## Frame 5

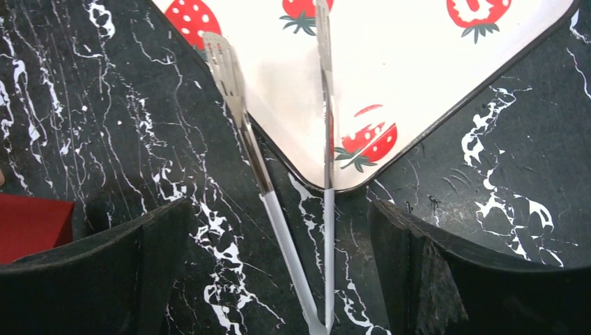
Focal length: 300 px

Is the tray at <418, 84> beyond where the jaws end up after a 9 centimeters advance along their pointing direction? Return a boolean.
true
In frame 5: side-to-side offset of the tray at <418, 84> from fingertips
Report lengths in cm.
11.3 centimeters to the right
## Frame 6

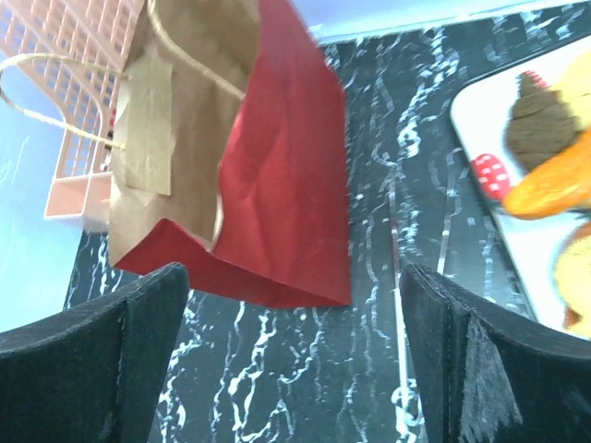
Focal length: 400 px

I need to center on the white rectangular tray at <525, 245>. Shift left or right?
right
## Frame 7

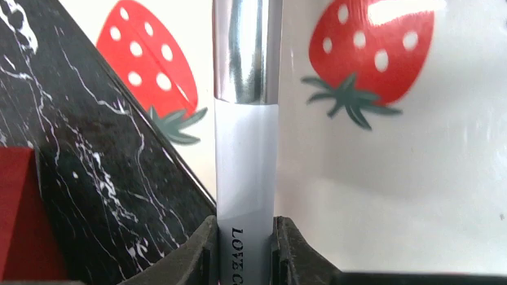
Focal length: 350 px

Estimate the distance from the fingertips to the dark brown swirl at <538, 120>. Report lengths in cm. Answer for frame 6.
roughly 38.5 centimeters
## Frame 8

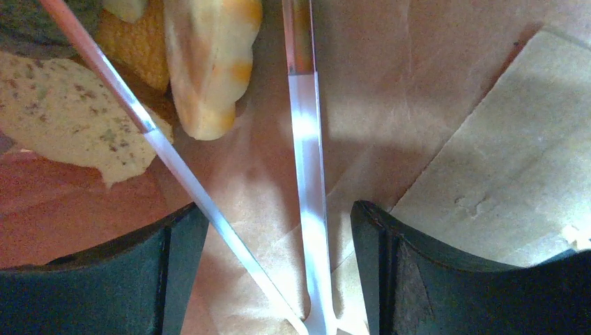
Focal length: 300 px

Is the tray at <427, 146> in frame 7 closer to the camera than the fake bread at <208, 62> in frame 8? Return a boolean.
false
